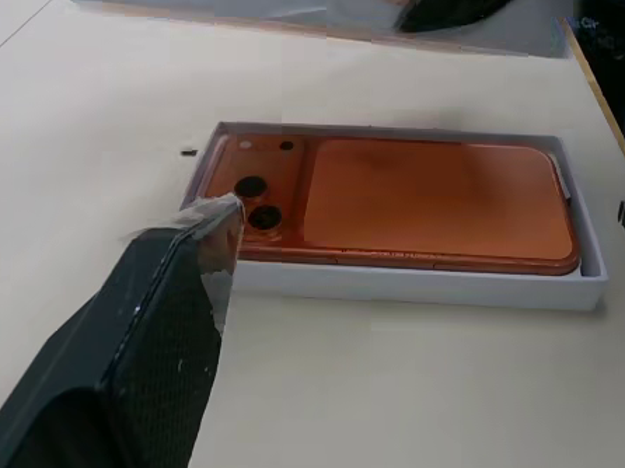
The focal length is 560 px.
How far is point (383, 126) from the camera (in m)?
0.306
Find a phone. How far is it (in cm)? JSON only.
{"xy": [330, 198], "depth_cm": 24.1}
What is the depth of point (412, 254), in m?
0.219
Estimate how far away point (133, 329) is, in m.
0.063
